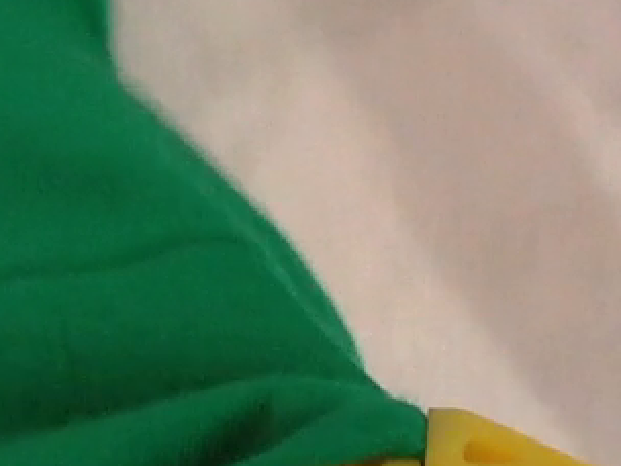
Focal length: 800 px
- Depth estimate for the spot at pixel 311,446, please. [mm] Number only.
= 82
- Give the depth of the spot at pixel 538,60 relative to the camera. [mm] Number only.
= 410
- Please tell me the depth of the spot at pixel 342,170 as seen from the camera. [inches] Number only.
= 14.0
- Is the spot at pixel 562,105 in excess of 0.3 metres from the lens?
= Yes
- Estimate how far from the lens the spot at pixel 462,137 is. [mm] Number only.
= 382
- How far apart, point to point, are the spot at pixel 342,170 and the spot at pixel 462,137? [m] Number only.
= 0.067
